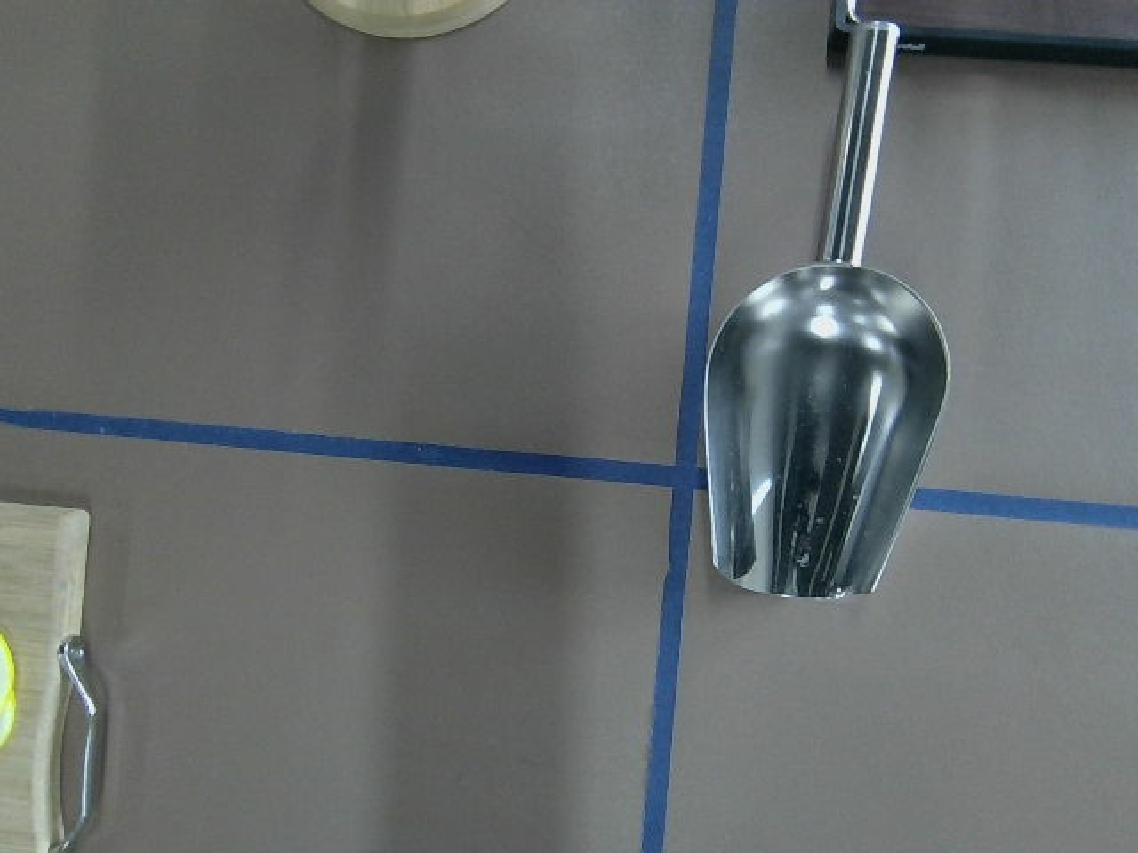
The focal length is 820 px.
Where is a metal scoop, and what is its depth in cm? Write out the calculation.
Position in the image: (827, 365)
Edges: (760, 287), (944, 346)
Span in pixels = √((944 - 760)² + (346 - 287)²) = 193 px
Actual span ≈ 7.7 cm
Distance = focal length × actual span / span in pixels = 820 × 7.7 / 193 = 32.7 cm
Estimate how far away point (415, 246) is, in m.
0.397
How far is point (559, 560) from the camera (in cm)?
38.6
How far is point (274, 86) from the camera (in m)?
0.406
